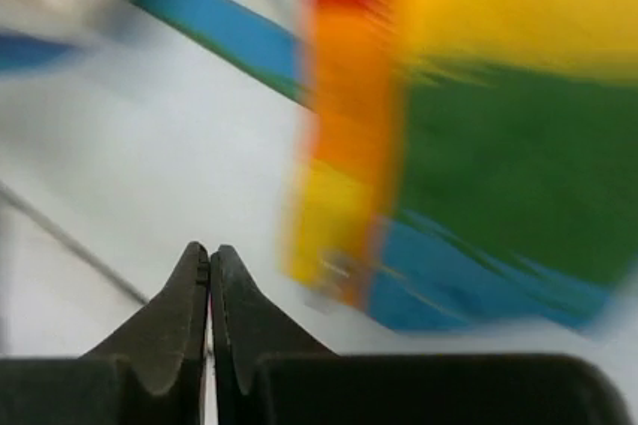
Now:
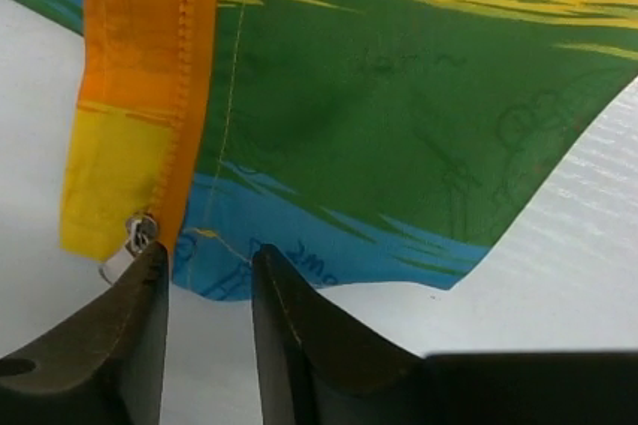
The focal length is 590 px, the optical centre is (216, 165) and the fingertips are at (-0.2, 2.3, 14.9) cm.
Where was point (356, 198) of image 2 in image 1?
[503, 243]
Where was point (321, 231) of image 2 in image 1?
[472, 269]
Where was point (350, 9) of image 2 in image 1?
[498, 84]
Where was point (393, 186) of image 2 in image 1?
[534, 233]
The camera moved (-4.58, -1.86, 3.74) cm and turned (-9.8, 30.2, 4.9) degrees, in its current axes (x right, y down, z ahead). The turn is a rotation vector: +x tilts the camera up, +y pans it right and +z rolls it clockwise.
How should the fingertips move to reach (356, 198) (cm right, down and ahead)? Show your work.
Same point in image 1: (503, 243)
Lens distortion: small
With the camera's turn undone = (503, 243) rotated by (9.8, -30.2, -4.9) degrees = (172, 127)
Disparity in x = 172 - 356 = -184 px
Pixels from centre = 172 - 216 = -44 px
Depth = (focal length * move right - pixels from centre * move ahead) / disparity = (590 * (-4.58) - (-44) * 3.74) / (-184) = (-2702.2 - (-164.56)) / (-184) = -2537.64 / (-184) = 13.8 cm
Right of the camera = (x - centre x) * depth / focal length = (356 - 216) * 13.8 / 590 = 3.3 cm
Down from the camera = (y - centre y) * depth / focal length = (198 - 165) * 13.8 / 590 = 0.8 cm
From the fingertips = (right, down, depth) - fingertips = (3.3, 0.8, 13.8) - (-0.2, 2.3, 14.9) = (3.5, -1.5, -1.1) cm
If I closed now, would that point be between the fingertips? no
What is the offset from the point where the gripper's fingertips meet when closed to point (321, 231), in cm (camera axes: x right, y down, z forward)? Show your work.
Same point in image 1: (472, 269)
Lens distortion: small
With the camera's turn undone = (472, 269) rotated by (9.8, -30.2, -4.9) degrees = (148, 153)
Disparity in x = 148 - 321 = -173 px
Pixels from centre = 148 - 216 = -68 px
Depth = (focal length * move right - pixels from centre * move ahead) / disparity = (590 * (-4.58) - (-68) * 3.74) / (-173) = (-2702.2 - (-254.32)) / (-173) = -2447.88 / (-173) = 14.1 cm
Right of the camera = (x - centre x) * depth / focal length = (321 - 216) * 14.1 / 590 = 2.5 cm
Down from the camera = (y - centre y) * depth / focal length = (231 - 165) * 14.1 / 590 = 1.6 cm
From the fingertips = (right, down, depth) - fingertips = (2.5, 1.6, 14.1) - (-0.2, 2.3, 14.9) = (2.7, -0.7, -0.8) cm
If I closed now, would that point be between the fingertips? maybe
